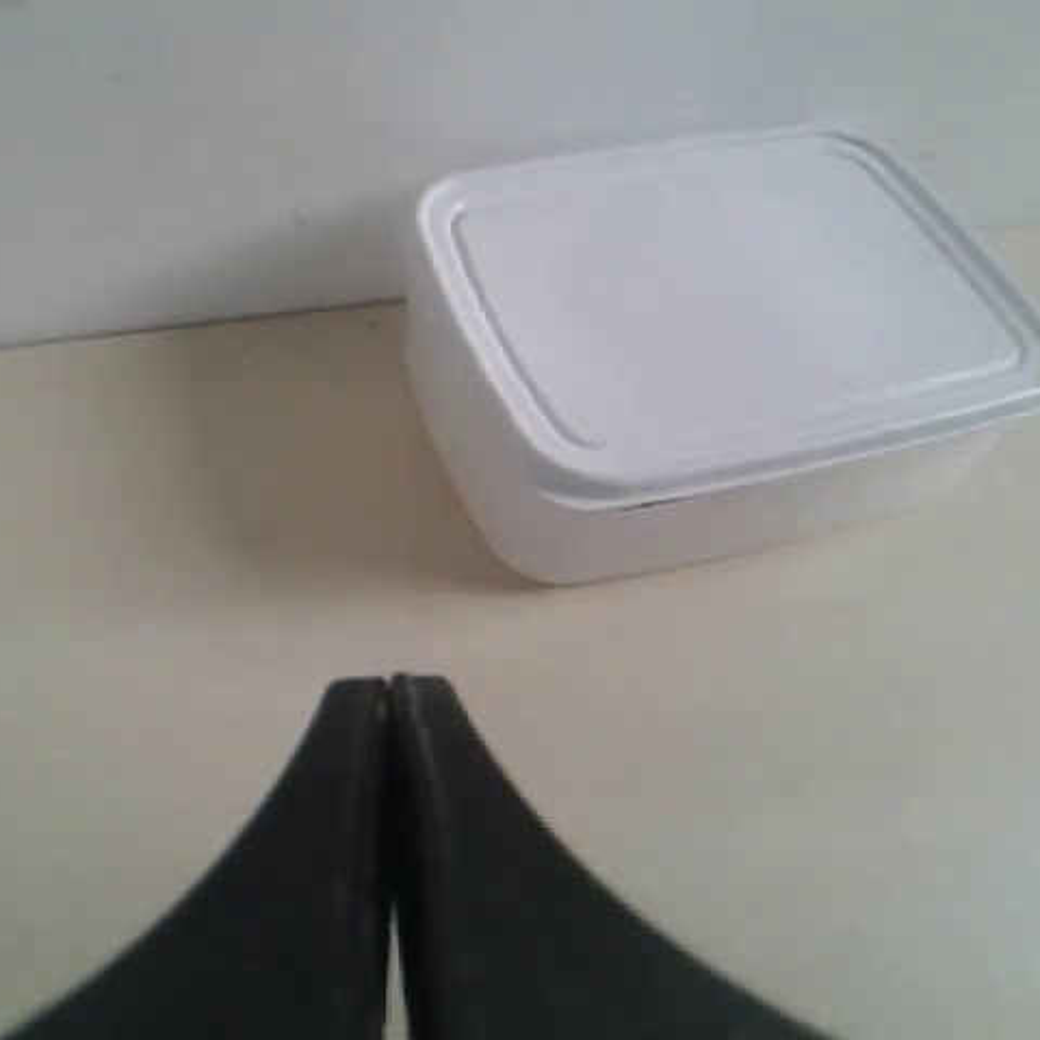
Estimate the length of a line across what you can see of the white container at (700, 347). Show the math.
Physical size ≈ 14.0 cm
Opposite edges: (698, 141), (769, 542)
Size in pixels = √((769 - 698)² + (542 - 141)²) = 407 px
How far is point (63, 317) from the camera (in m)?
0.362
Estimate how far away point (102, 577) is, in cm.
32.0
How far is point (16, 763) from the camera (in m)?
0.285
